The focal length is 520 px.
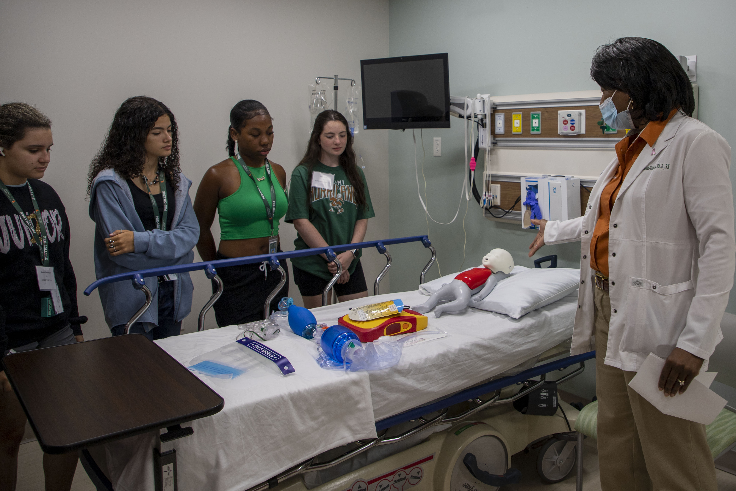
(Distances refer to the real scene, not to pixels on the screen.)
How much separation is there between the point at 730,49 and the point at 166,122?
2.39 metres

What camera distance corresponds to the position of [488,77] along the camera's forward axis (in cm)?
327

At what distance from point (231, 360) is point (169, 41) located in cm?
230

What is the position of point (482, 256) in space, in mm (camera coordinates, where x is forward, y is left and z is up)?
(3518, -776, -74)

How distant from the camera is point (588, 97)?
269cm

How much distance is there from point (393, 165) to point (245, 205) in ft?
6.11

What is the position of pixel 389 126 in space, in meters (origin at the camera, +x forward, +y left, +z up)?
(3.30, -0.13, 0.75)

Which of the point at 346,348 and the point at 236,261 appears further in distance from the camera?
the point at 236,261

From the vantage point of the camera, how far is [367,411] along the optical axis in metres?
1.53

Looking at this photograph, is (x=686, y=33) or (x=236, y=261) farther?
(x=686, y=33)

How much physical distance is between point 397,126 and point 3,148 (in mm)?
2158

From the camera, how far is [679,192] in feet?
4.34

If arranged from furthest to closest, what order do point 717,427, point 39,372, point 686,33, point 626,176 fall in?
point 686,33
point 717,427
point 626,176
point 39,372

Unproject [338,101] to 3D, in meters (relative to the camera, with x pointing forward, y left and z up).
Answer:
(3.74, 0.21, 1.03)

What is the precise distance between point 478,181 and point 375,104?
834mm

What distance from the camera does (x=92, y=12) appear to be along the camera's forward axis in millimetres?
2820

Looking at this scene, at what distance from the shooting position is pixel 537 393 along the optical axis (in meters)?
2.01

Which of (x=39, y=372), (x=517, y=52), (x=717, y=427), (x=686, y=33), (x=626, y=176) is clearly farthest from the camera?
(x=517, y=52)

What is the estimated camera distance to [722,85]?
7.50ft

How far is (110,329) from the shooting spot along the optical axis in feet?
9.04

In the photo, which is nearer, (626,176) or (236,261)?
(626,176)

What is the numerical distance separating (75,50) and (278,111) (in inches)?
48.6

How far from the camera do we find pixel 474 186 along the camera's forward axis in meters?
3.35
